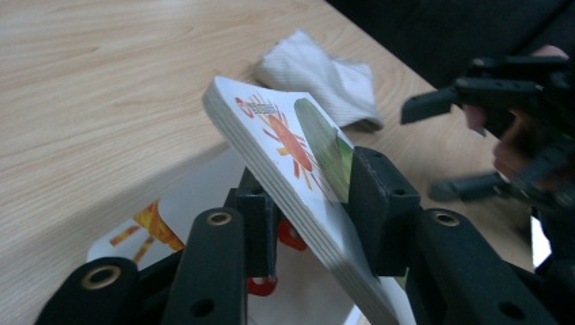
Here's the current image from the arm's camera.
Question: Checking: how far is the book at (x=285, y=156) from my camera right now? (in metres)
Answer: Maybe 0.087 metres.

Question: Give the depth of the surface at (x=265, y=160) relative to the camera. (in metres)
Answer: Somewhere near 0.080 metres.

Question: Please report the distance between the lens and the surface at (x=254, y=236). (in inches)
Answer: I'd estimate 3.2 inches.

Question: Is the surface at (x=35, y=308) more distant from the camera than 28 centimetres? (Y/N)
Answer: N

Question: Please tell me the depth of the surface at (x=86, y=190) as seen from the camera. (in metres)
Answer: Approximately 0.161 metres.

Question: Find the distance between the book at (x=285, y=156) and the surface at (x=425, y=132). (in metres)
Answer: 0.323 metres or so.

